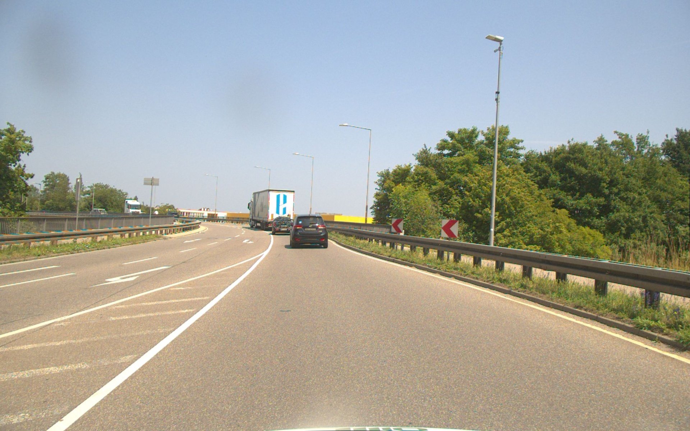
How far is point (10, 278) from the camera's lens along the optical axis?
45.6ft

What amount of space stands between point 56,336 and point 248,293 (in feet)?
14.3

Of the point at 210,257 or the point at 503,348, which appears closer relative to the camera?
the point at 503,348

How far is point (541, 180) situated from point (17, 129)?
113ft

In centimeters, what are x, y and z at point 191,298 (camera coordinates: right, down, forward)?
(-293, 152, 1069)

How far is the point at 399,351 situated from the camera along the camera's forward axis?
6.69m

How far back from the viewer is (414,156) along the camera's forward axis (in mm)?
45839

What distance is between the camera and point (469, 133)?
4682cm

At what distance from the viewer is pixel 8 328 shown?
7811 millimetres

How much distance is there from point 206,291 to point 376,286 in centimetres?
365

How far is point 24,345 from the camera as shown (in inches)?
270

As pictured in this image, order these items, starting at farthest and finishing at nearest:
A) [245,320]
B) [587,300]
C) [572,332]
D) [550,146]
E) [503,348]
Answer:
[550,146] > [587,300] > [245,320] > [572,332] > [503,348]

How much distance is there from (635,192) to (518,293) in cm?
3479

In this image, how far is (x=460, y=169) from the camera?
142ft

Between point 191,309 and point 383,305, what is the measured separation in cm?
322

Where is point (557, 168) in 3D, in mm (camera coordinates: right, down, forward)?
(15079, -2986, 42262)

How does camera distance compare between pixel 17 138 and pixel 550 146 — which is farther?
pixel 550 146

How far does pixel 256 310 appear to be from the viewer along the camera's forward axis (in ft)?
31.0

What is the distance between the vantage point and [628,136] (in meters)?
51.5

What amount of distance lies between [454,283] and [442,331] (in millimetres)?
6004

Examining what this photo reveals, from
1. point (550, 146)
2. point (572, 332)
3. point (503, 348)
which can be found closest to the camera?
point (503, 348)

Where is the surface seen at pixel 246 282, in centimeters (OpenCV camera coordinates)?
(-237, 154, 1323)

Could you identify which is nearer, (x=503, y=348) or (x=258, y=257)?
(x=503, y=348)
